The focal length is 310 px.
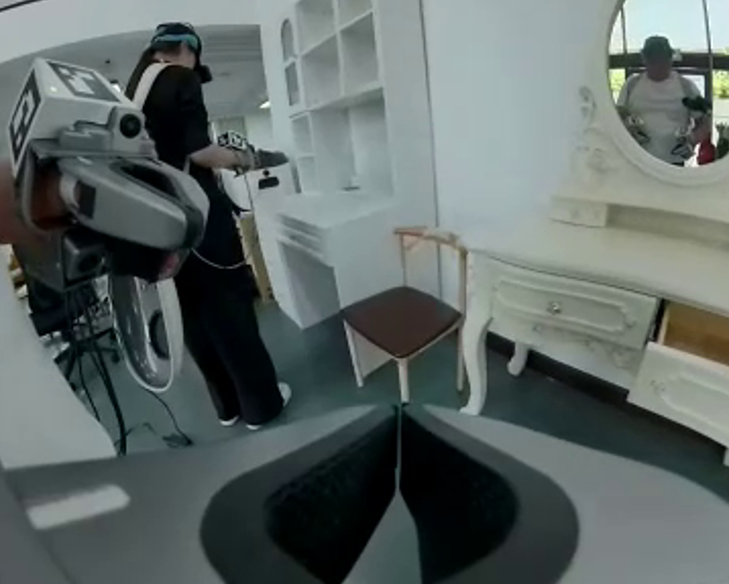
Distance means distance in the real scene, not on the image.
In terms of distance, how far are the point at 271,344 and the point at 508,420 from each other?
1.301 meters

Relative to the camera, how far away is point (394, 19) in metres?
0.938

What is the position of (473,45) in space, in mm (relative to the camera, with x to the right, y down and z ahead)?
(391, -927, 895)

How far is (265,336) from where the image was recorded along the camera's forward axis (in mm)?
1846

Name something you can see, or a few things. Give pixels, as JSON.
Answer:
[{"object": "oval mirror", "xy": [683, 62]}]

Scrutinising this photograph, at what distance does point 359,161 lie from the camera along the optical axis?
1647 millimetres

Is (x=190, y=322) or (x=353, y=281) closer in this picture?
(x=190, y=322)

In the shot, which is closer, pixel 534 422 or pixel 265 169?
pixel 534 422

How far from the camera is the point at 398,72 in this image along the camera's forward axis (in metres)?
1.036

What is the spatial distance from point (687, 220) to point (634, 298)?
0.397 m

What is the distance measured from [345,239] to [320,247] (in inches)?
3.97

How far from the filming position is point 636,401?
1.259ft

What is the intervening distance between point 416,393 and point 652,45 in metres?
1.482

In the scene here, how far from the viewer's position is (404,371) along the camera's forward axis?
0.972 metres

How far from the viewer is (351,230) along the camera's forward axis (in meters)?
1.133

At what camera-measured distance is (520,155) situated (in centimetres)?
94.1

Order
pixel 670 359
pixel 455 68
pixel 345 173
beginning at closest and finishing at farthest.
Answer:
pixel 670 359, pixel 455 68, pixel 345 173

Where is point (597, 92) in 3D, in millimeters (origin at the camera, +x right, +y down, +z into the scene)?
(660, -568, 619)
